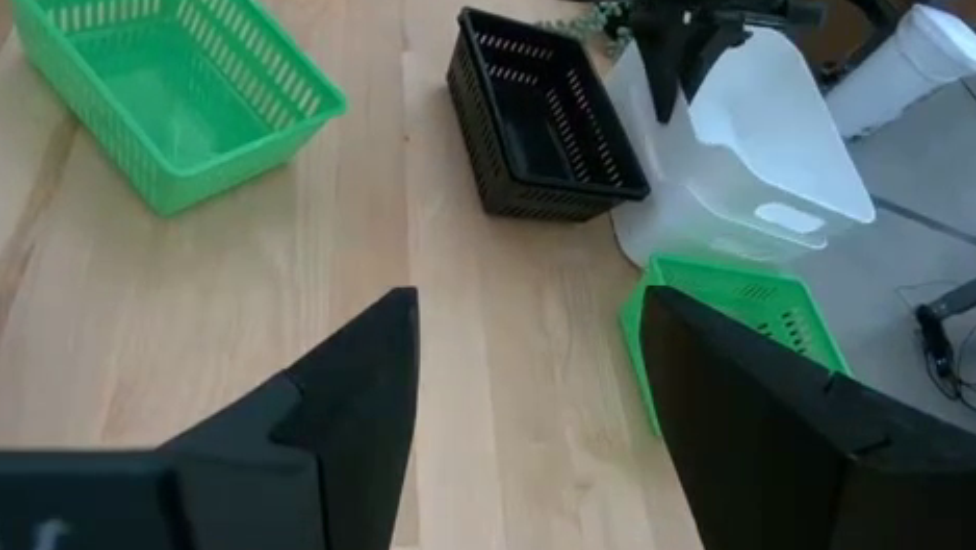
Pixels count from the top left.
The gripper must shift which way to line up with the black basket near [560, 148], left or right?
To reach the black basket near [560, 148], the hand has to go right.

The black basket near [560, 148]: how far in front of the fingers, along the direction the hand points, in centimetres?
The fingertips would draw even with the black basket near [560, 148] after a forward move of 39.6 centimetres.

